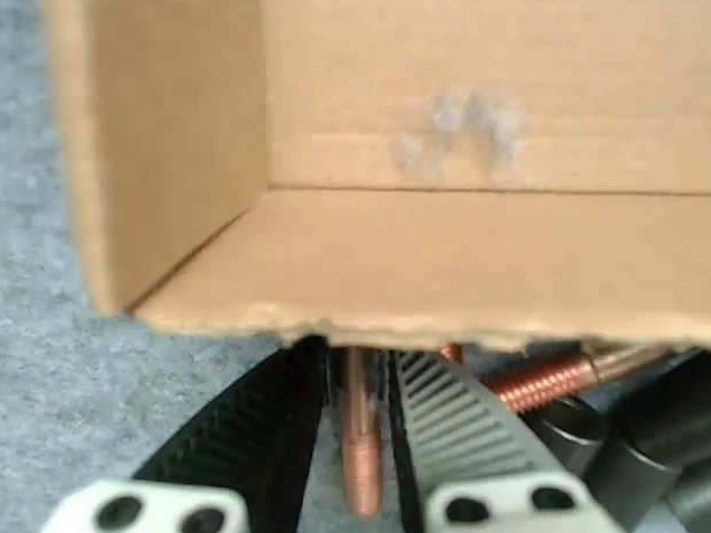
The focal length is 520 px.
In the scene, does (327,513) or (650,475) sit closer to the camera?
(650,475)

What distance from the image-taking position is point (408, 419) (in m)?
0.096

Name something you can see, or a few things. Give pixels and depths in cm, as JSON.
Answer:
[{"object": "bolt", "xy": [358, 449], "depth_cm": 11.7}]

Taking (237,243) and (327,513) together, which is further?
(327,513)

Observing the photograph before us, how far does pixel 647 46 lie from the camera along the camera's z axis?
3.51 inches

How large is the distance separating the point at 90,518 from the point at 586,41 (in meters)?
0.107

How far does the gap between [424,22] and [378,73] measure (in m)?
0.011

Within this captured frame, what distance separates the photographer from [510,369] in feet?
0.377

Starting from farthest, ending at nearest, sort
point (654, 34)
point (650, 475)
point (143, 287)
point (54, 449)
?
point (54, 449)
point (650, 475)
point (654, 34)
point (143, 287)

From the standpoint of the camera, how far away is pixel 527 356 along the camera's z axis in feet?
0.387

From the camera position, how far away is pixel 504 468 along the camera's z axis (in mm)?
84

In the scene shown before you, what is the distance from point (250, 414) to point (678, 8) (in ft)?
0.338

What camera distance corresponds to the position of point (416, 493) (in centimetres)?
8.1

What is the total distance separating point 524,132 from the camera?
0.095 m

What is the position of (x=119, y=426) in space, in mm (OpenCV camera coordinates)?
(-59, 40, 131)

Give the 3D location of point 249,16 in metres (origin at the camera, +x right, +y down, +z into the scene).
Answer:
(-0.017, -0.039, 0.081)

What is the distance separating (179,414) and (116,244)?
0.284ft

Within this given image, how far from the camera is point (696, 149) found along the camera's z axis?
0.096 metres
